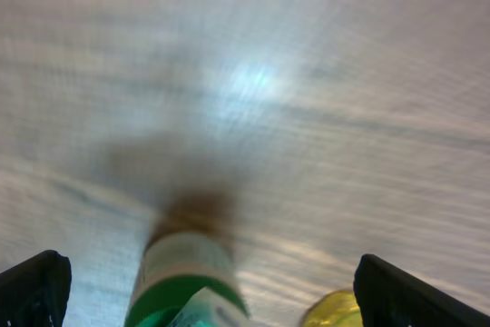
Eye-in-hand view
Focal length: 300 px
Side offset from my fingertips to the green-lidded container seen at <187, 266> in cm?
Answer:
left by 1.0
left/right + up/down from the gripper axis to the green-white packet seen at <211, 310>
(in cm)
Answer:
right by 0.2, down by 3.3
How far away from the viewer does the green-white packet seen at <211, 310> sit in cm?
Answer:
11.8
How far away does the green-lidded container seen at <187, 266> sit from the point where this was shot in cm?
Answer:
15.7
